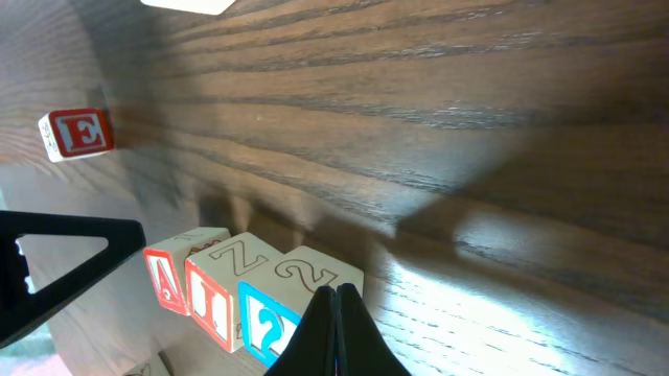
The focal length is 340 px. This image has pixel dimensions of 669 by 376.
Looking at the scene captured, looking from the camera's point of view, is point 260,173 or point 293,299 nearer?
point 293,299

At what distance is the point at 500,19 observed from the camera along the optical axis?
0.072 m

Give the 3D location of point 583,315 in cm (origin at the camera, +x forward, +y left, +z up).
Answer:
(7.6, -5.7, -2.9)

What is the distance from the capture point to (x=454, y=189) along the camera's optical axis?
8.8 cm

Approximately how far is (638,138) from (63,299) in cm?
21.3

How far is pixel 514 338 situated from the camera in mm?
88

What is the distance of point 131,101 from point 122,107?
1.4cm

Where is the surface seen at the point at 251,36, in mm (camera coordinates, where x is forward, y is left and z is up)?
(121, 29, 54)

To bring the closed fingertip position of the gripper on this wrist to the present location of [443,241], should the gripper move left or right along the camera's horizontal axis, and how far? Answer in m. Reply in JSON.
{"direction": "right", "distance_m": 0.031}

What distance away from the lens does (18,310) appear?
145 mm

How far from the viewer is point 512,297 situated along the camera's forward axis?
3.36 inches

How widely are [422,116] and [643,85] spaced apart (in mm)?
43

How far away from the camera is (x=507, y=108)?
0.248ft

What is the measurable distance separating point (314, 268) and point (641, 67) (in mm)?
95

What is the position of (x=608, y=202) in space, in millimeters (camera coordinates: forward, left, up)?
(68, -56, -3)

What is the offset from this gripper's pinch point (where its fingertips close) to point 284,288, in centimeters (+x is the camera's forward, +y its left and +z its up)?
(0.8, 1.4, 0.4)

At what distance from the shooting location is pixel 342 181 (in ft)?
0.364

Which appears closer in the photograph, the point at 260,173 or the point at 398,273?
the point at 398,273

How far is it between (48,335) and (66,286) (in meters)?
1.117

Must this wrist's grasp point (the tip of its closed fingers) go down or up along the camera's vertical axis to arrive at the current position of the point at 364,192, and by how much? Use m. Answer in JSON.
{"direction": "up", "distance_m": 0.033}

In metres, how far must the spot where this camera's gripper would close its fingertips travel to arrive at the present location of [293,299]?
0.012

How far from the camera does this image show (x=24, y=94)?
35.0cm

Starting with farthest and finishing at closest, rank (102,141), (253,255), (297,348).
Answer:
(102,141), (253,255), (297,348)

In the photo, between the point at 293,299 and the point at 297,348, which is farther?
the point at 293,299

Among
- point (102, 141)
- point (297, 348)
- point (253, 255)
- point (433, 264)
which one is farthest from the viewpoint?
point (102, 141)

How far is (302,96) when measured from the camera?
113mm

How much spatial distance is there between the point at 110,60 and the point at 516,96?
221mm
